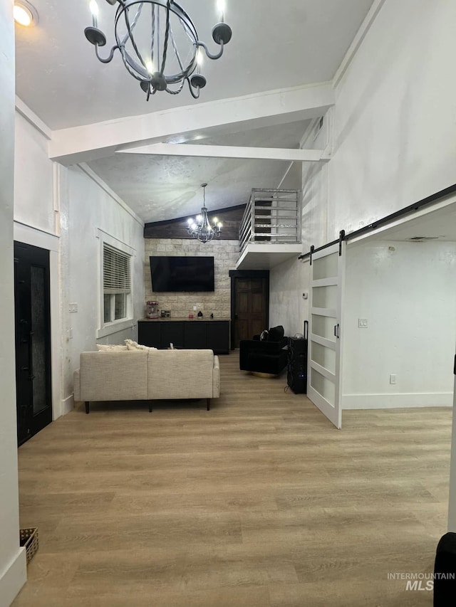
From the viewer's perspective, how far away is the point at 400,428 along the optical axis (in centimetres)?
304

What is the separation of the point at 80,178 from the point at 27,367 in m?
2.66

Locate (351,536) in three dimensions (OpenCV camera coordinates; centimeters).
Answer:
(78, 148, 166)

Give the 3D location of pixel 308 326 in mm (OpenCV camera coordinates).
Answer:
(1235, 359, 4016)

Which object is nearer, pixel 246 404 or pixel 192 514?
pixel 192 514

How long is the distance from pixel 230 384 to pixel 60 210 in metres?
3.54

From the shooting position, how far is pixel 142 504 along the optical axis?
1903 mm

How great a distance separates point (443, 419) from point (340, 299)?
6.65 ft

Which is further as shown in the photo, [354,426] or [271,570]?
[354,426]

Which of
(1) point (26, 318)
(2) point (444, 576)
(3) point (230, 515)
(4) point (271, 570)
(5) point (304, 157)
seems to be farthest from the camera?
(5) point (304, 157)

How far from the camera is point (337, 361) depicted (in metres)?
3.02

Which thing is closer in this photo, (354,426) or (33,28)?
(33,28)

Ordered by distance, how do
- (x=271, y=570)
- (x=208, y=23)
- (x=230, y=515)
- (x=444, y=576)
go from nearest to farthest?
(x=444, y=576), (x=271, y=570), (x=230, y=515), (x=208, y=23)

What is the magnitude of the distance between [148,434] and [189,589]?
1647 mm

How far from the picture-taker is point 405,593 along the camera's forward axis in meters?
1.36

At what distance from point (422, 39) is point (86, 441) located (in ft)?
14.7

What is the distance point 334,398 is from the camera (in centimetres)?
307

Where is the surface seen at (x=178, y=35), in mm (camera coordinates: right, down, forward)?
(-418, -2267, 2219)

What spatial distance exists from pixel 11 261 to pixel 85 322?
2807 millimetres

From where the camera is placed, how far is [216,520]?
176cm

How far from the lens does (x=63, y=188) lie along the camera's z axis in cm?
329

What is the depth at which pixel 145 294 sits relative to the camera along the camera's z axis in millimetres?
7324

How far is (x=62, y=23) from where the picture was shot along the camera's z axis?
1.92 metres
